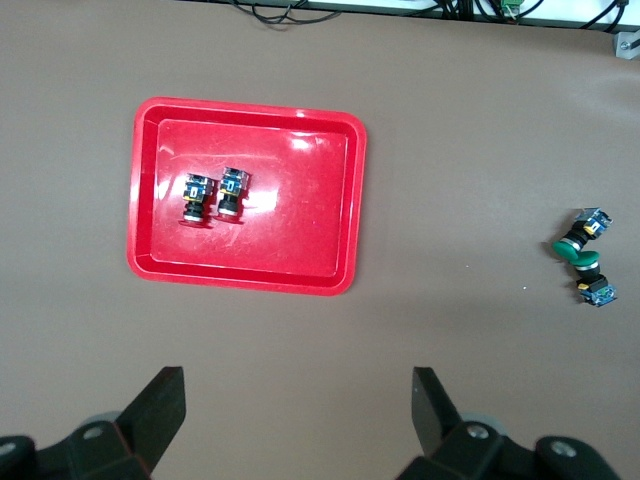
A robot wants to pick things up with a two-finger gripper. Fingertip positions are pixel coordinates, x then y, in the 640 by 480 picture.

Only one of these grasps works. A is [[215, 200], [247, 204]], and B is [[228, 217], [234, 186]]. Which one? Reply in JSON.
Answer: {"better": "A", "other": "too_narrow"}

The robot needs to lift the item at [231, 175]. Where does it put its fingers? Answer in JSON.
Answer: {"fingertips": [[217, 192], [248, 199]]}

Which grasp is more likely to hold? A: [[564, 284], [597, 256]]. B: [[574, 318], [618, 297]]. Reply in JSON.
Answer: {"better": "A", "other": "slips"}

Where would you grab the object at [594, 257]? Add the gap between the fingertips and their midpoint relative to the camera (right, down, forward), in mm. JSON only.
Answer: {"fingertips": [[557, 269], [596, 246]], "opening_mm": 69, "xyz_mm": [386, 21, 584]}

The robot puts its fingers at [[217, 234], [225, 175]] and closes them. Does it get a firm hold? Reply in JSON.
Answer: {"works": false, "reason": "misses"}

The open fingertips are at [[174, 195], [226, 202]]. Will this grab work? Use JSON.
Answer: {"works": false, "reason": "blocked"}

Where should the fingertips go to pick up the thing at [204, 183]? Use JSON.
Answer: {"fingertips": [[197, 231], [201, 172]]}

